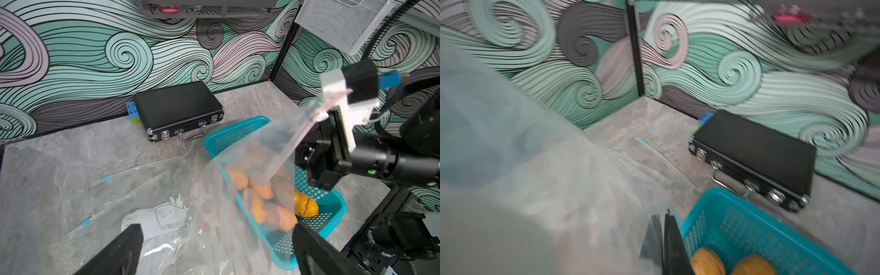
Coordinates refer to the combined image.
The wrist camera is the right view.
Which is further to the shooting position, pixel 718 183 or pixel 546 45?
pixel 546 45

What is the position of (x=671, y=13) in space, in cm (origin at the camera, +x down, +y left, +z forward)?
(-40.1, -2.6, 54.3)

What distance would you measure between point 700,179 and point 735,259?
7.01 inches

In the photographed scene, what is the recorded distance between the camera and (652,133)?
23.07 inches

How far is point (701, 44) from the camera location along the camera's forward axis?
0.529 meters

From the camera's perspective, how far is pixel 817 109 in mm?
406

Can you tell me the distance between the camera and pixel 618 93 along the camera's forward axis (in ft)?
2.477

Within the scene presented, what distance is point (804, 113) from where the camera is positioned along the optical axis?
1.405ft

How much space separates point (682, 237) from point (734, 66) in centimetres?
47.8

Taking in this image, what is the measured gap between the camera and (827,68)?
361 millimetres

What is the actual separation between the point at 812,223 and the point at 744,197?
0.150 m

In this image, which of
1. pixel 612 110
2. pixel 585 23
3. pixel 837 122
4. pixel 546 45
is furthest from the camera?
pixel 612 110

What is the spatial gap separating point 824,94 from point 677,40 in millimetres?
464

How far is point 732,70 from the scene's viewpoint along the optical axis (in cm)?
50.4

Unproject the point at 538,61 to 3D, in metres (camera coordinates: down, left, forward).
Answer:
(-0.217, 0.388, 0.475)

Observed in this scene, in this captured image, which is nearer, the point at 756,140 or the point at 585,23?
the point at 756,140

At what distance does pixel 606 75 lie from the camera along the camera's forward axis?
2.204 ft

